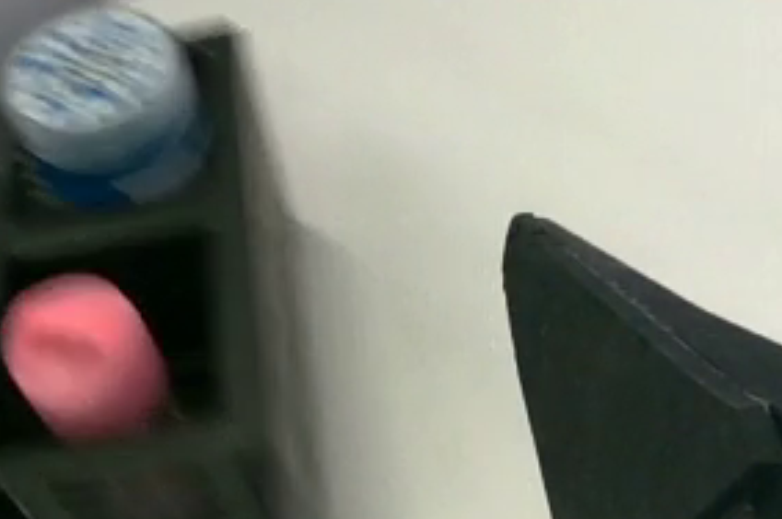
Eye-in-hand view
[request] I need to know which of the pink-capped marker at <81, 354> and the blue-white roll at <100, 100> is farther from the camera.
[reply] The blue-white roll
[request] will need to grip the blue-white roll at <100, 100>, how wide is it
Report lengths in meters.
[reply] 0.066 m
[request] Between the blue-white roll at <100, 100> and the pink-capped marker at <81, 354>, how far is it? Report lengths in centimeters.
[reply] 9.2 cm
